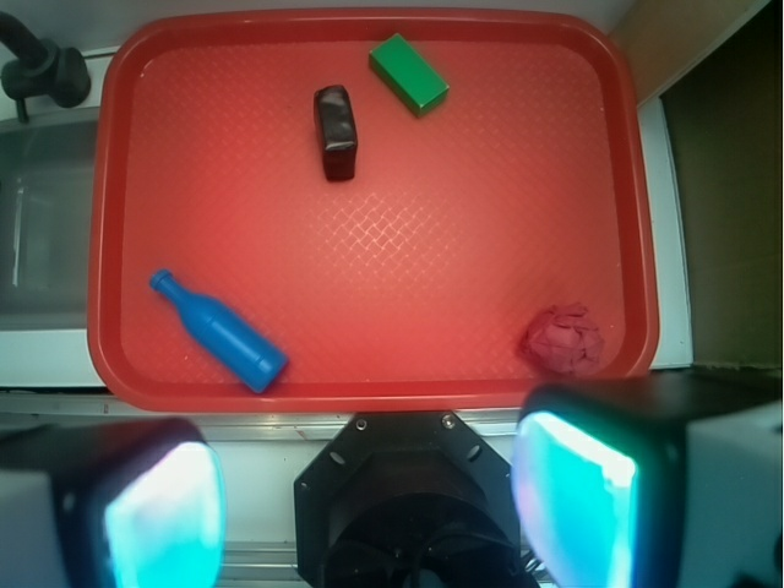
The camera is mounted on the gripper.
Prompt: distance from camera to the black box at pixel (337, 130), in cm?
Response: 25.7 centimetres

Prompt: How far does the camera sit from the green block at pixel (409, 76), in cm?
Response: 29.5 centimetres

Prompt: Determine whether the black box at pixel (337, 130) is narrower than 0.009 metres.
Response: no

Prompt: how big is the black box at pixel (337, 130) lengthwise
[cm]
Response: 6.2 centimetres

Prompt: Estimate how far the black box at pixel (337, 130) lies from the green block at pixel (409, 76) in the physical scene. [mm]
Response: 85 millimetres

